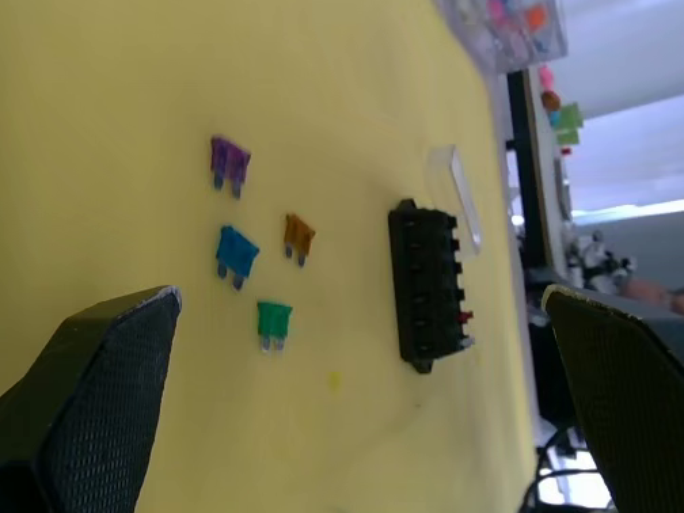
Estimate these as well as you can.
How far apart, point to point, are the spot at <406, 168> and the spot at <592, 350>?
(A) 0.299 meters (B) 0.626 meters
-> (A) 0.299 meters
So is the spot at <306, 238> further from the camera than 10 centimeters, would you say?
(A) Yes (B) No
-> (A) Yes
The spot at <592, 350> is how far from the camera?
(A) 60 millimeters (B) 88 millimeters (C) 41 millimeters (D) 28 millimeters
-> (B) 88 millimeters
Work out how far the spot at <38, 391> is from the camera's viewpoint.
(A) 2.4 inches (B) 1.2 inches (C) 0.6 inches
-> (A) 2.4 inches
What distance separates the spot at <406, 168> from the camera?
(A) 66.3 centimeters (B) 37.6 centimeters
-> (B) 37.6 centimeters
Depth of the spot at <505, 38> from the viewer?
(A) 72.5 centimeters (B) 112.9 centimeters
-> (A) 72.5 centimeters
